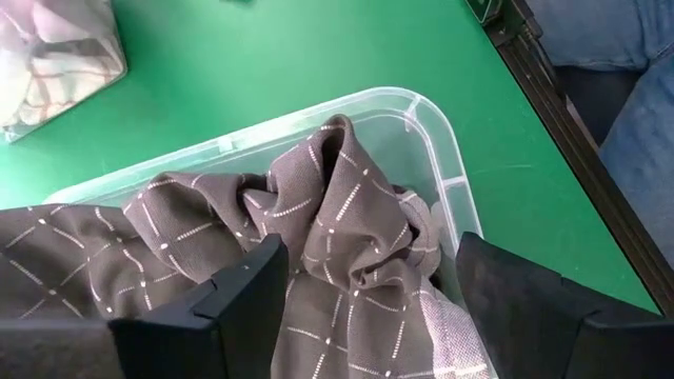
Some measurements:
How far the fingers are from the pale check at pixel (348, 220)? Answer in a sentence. The separation between the fingertips and the pale check at pixel (348, 220) measures 4.8 cm.
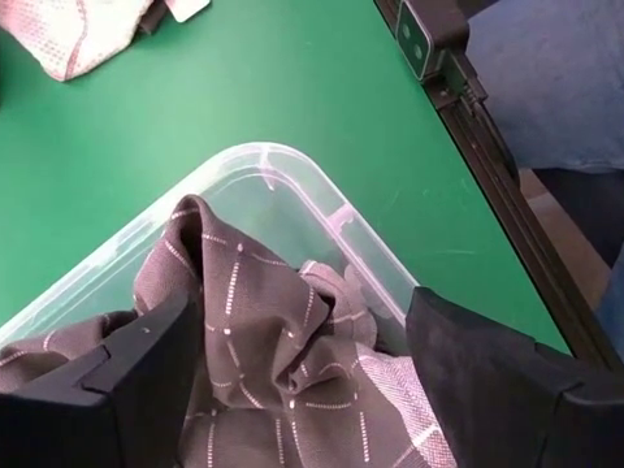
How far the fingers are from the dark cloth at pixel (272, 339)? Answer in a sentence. The separation between the fingertips and the dark cloth at pixel (272, 339) measures 6.3 cm.
